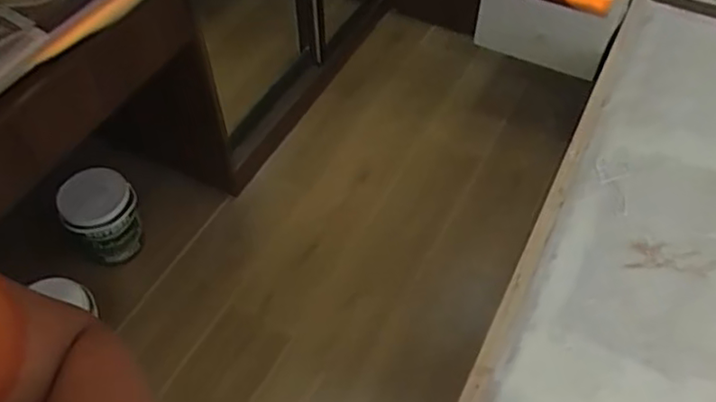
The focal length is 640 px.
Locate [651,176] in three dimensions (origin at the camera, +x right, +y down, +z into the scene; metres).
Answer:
(0.681, -0.058, 1.476)

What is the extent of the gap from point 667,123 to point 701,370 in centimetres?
64.3

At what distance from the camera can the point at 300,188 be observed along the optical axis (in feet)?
6.339

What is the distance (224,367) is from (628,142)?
3.843 ft

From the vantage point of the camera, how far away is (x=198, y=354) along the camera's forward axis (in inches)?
67.55

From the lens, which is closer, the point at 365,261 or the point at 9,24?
the point at 9,24

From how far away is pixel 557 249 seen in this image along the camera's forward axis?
135.0cm

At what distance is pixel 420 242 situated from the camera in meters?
1.923

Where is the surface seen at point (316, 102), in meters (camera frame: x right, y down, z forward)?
(-0.134, -0.322, 2.070)

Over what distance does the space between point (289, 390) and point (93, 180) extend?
0.751 m

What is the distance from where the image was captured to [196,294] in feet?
6.048

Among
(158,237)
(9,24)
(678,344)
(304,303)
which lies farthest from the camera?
(158,237)

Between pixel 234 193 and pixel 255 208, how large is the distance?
85 millimetres

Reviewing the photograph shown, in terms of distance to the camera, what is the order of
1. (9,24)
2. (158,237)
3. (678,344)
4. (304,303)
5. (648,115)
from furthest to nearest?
(158,237)
(304,303)
(648,115)
(678,344)
(9,24)

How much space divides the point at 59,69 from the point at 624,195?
1.263 m

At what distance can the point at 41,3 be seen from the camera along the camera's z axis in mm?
1117

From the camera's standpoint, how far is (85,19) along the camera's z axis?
1.068m

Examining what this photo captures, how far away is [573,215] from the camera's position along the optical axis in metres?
1.402

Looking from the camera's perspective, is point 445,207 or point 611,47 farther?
point 445,207

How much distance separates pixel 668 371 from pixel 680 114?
696 mm

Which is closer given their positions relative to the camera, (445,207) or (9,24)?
(9,24)

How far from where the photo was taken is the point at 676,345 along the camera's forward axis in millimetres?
1228

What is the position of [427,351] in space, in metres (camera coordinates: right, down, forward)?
(0.193, 0.414, 1.753)
